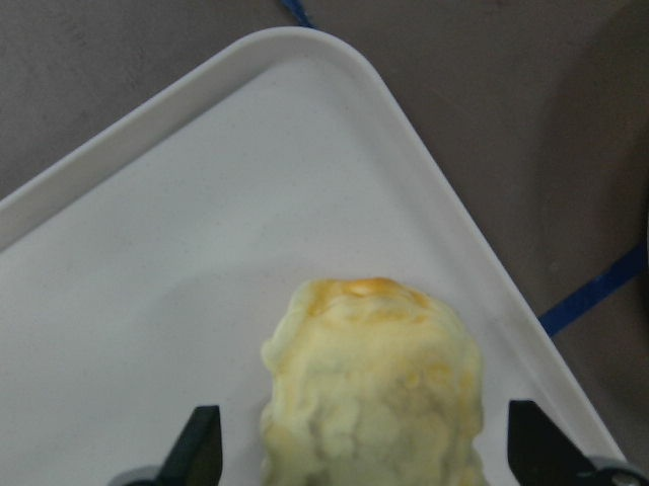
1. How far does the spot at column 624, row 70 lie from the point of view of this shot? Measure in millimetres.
179 millimetres
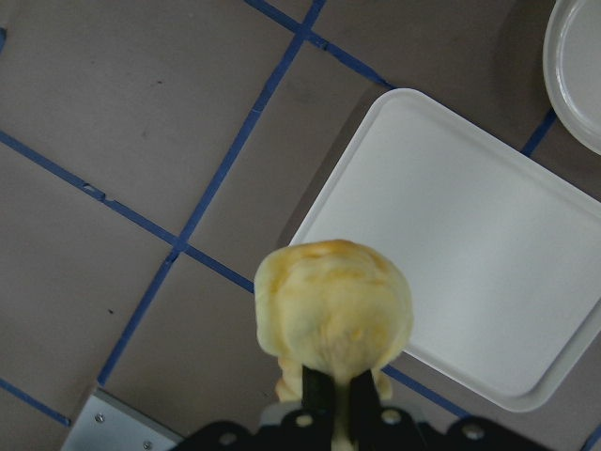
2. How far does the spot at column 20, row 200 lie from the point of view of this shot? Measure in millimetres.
441 millimetres
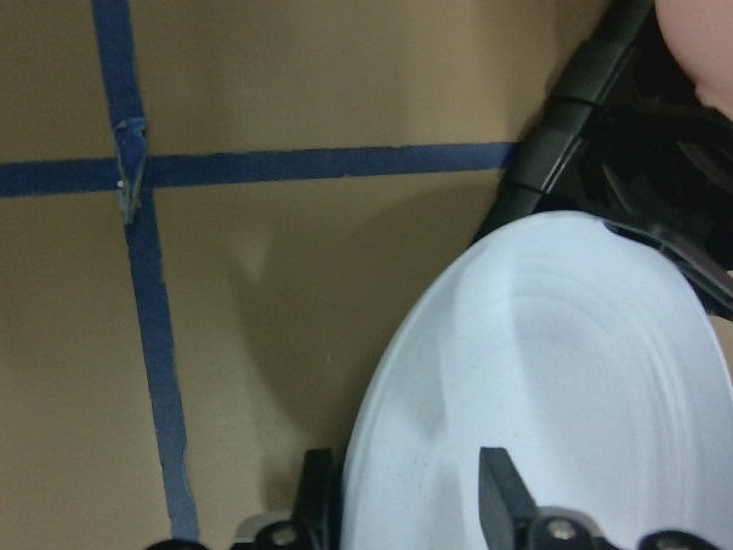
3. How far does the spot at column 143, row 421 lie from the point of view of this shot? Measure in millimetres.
190 millimetres
